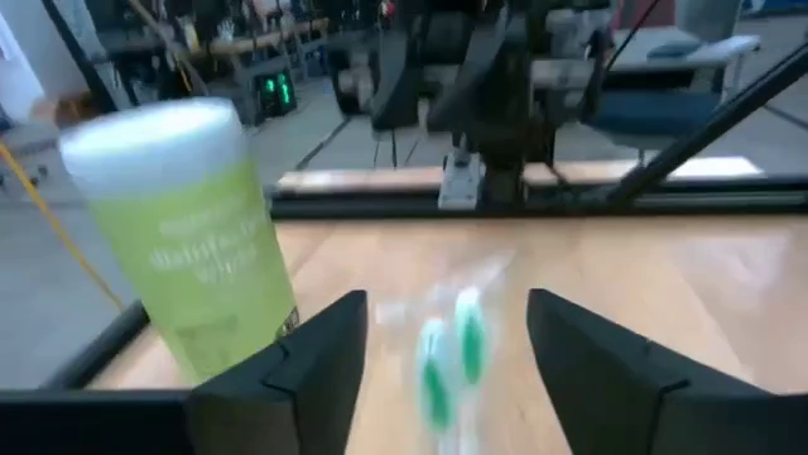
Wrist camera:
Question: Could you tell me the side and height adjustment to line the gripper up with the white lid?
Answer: Left: 15.6 cm and up: 2.1 cm

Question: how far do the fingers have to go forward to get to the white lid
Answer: 13.3 cm

